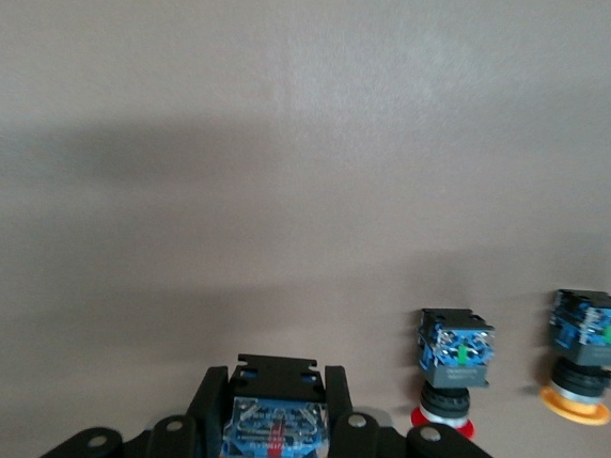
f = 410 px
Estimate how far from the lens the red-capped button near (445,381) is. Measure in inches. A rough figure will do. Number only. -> 9
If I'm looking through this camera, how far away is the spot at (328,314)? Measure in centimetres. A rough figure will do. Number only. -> 25
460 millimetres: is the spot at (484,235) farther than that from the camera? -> No.
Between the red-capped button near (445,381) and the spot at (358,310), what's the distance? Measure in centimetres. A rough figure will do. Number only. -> 6
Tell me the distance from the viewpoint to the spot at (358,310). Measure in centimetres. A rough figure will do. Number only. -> 25
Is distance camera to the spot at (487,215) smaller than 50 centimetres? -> Yes.
